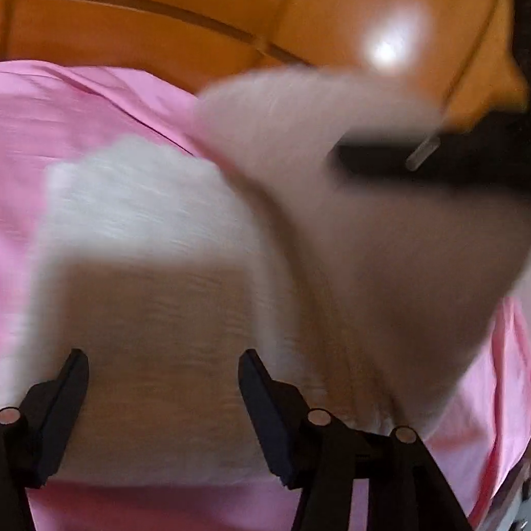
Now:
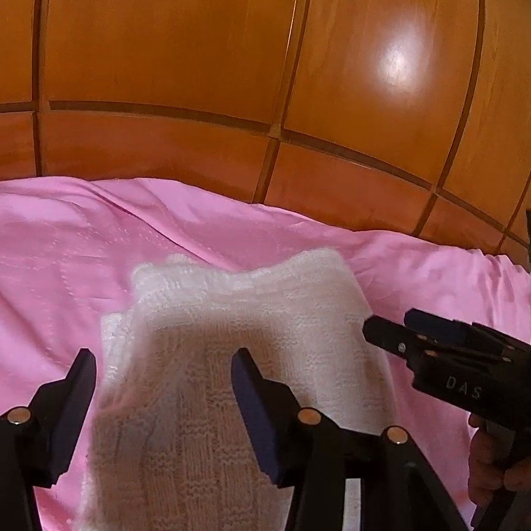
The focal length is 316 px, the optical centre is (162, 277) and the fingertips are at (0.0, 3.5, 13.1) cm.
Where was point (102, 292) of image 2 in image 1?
[53, 151]
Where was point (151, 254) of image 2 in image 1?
[110, 123]
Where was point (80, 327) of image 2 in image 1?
[23, 185]
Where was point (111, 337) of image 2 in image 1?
[57, 191]
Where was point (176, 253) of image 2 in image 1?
[136, 127]
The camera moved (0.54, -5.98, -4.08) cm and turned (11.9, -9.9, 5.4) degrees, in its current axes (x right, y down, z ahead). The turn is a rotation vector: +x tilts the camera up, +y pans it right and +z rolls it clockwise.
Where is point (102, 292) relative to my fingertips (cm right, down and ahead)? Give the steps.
Same point in image 1: (53, 151)
Lens distortion: too large to triangulate
Depth ~ 31.5 cm
Right of the camera = (x - centre x) * depth / focal length = (102 - 162) * 31.5 / 316 = -6.0 cm
Down from the camera = (y - centre y) * depth / focal length = (292 - 277) * 31.5 / 316 = 1.5 cm
Offset = (right, down, depth) - fingertips = (-6.0, 1.5, 31.5) - (0.0, 3.5, 13.1) = (-6.0, -2.0, 18.4) cm
Between the fingers? no
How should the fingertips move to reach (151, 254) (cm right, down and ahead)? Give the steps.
Same point in image 1: (110, 123)
Lens distortion: too large to triangulate
Depth ~ 37.3 cm
Right of the camera = (x - centre x) * depth / focal length = (151 - 162) * 37.3 / 316 = -1.3 cm
Down from the camera = (y - centre y) * depth / focal length = (254 - 277) * 37.3 / 316 = -2.7 cm
Offset = (right, down, depth) - fingertips = (-1.3, -2.7, 37.3) - (0.0, 3.5, 13.1) = (-1.3, -6.2, 24.2) cm
Between the fingers? no
